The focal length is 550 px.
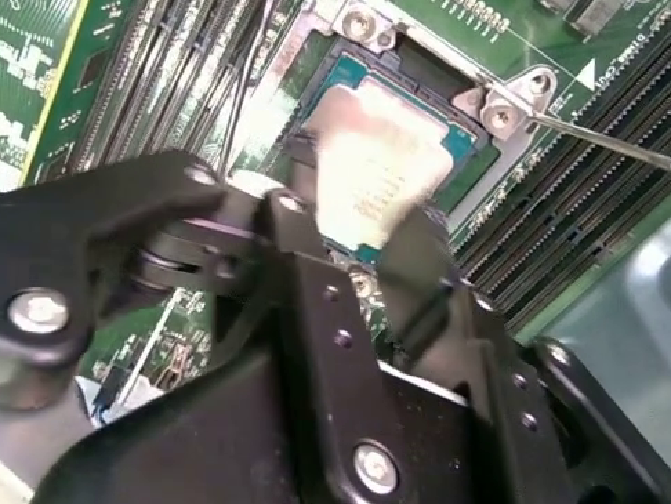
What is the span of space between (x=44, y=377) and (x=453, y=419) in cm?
6.0

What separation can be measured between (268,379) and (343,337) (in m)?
0.01

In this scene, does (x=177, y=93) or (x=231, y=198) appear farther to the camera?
(x=177, y=93)

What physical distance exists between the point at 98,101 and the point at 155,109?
16mm

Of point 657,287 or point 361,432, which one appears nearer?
point 361,432

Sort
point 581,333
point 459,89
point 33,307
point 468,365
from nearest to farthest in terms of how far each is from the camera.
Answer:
1. point 33,307
2. point 468,365
3. point 459,89
4. point 581,333

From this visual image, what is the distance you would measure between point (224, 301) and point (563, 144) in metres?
0.11

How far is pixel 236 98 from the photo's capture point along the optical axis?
0.15 m

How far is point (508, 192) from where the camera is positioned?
0.17 metres

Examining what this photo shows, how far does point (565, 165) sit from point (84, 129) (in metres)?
0.14

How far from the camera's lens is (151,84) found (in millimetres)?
152

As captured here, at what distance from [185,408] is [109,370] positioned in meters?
0.18

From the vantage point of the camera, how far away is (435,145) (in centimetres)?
15.1

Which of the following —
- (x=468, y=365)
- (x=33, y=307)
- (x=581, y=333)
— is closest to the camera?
(x=33, y=307)

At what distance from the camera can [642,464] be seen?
94mm

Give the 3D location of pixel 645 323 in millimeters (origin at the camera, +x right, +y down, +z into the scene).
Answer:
(92, 21, 167)

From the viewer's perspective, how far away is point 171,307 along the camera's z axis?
7.93 inches

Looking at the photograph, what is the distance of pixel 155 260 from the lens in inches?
3.91

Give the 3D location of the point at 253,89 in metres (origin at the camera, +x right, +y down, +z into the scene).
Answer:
(-0.023, -0.046, 0.154)

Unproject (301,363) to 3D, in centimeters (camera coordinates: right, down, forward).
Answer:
(-0.5, 1.5, 7.3)

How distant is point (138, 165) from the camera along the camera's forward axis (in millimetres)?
98

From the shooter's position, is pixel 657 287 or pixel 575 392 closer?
pixel 575 392

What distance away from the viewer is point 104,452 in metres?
0.06
